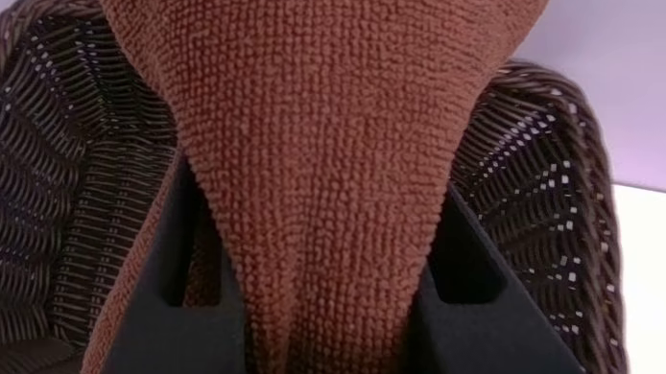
Straight-line distance, the brown towel at pixel column 321, row 27 to the spot at pixel column 432, row 337 in cm? -> ~4.0 cm
Of the spot at pixel column 116, row 263 and the spot at pixel column 473, row 333, which one is farther from the camera? -> the spot at pixel column 116, row 263
What depth would a depth sensor at the camera report for the brown towel at pixel column 321, row 27 in cm? -> ~7.7 cm
20 cm: is the spot at pixel column 46, row 22 farther than that from the camera? True or false? -> true
Camera distance of the spot at pixel column 359, row 49 in cm? -> ~7.8 cm
Has the spot at pixel column 453, row 12 got more than 4 cm of space between it and the camera? True or false? -> true
Kindly provide the distance between the spot at pixel column 473, row 333 and the spot at pixel column 116, row 263. Measure in cm. -> ~29.6 cm
What's the camera depth reading for the spot at pixel column 519, row 331 in cm? -> ~7.9 cm
